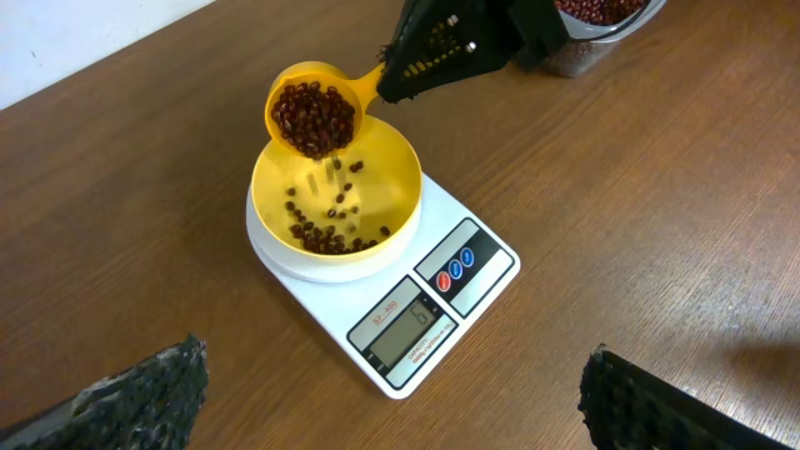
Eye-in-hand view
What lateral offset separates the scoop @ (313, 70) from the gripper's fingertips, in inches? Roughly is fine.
left: 2 in

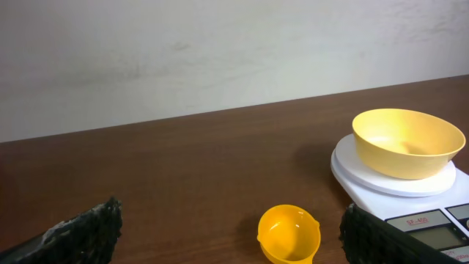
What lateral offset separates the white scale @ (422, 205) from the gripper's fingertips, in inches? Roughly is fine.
right: 9 in

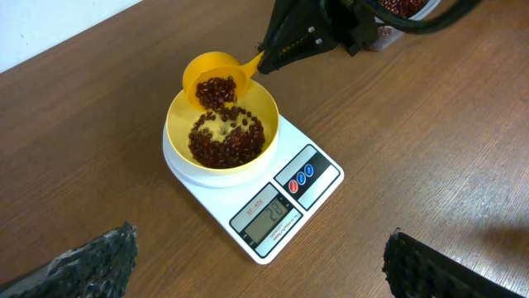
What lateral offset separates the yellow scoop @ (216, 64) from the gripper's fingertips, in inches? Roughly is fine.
left: 2 in

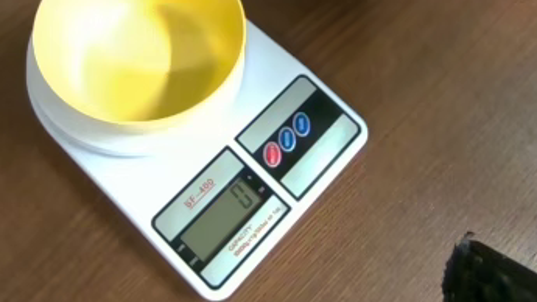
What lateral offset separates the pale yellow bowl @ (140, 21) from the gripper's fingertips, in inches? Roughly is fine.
left: 2 in

